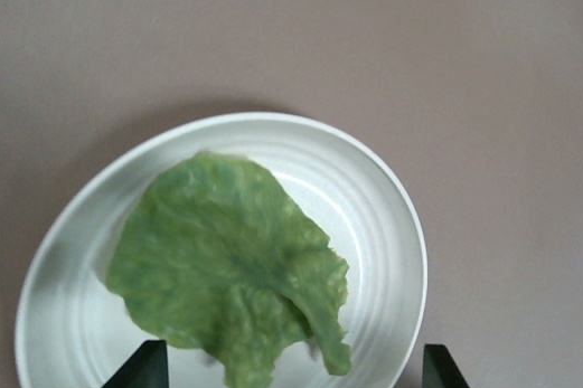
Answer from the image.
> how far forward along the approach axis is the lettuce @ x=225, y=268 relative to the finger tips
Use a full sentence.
The gripper's remaining advance to be level with the lettuce @ x=225, y=268 is 4.7 centimeters.
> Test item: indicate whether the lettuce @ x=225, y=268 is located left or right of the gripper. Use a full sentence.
For alignment with the lettuce @ x=225, y=268, the direction of travel is left.
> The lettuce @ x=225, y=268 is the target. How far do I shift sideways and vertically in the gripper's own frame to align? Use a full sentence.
In gripper coordinates, pointing the fingers straight at the lettuce @ x=225, y=268 calls for a shift of 3.7 centimeters to the left and 2.5 centimeters up.
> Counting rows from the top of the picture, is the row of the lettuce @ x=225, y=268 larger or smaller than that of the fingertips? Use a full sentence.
The row number is smaller for the lettuce @ x=225, y=268.
